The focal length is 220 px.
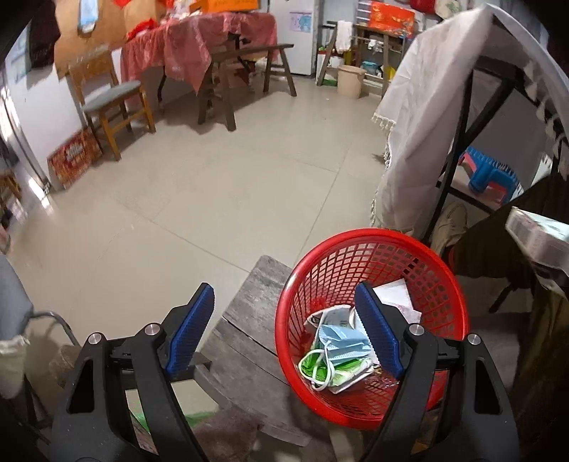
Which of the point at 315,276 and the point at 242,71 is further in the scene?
the point at 242,71

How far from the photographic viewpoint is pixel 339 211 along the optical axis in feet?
2.700

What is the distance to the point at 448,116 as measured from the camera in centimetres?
17.8

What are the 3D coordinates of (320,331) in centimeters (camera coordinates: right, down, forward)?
(3.7, 10.6, 20.5)

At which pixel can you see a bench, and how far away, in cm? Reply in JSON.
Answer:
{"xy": [248, 320], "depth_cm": 33.1}

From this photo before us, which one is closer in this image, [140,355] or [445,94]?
[140,355]

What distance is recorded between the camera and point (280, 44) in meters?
1.298

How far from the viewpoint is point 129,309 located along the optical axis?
552 mm

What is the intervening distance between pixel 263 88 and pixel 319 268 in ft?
6.390

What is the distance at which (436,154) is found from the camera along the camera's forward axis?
0.242 metres

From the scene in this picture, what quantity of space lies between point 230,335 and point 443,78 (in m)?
0.442

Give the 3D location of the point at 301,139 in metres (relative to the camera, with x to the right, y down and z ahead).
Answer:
(0.091, -0.496, 1.148)

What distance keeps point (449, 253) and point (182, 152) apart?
1263 millimetres

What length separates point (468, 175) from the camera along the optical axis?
3.496 feet

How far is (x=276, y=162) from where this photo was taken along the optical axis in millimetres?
1003

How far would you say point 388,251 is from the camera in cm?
23.8

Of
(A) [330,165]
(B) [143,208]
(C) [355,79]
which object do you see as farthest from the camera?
(C) [355,79]

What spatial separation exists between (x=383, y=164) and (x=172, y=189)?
41.24 inches
